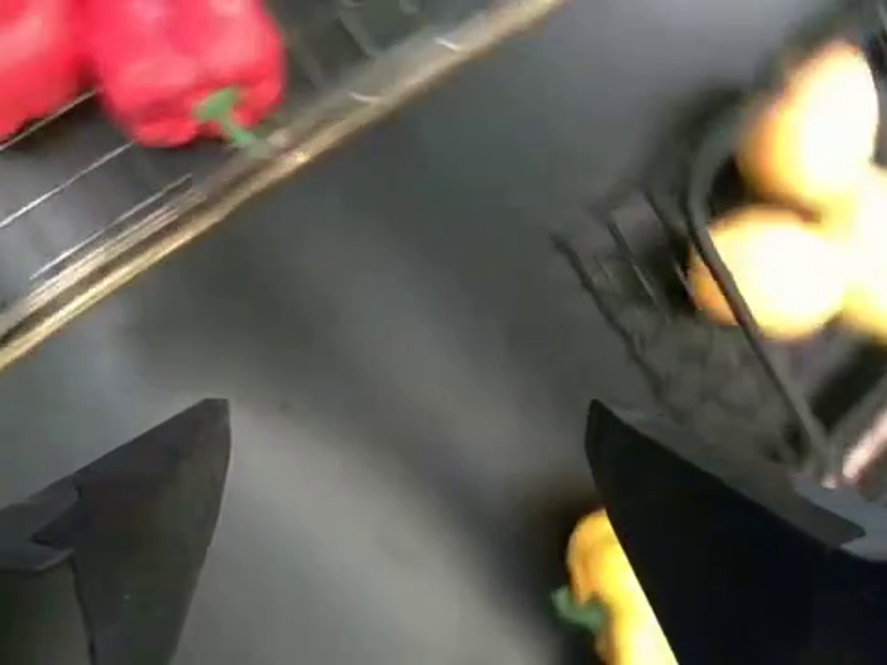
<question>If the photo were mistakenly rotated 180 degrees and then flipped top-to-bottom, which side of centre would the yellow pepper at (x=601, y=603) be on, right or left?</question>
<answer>left</answer>
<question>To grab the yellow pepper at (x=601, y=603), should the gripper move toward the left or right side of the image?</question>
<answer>right</answer>
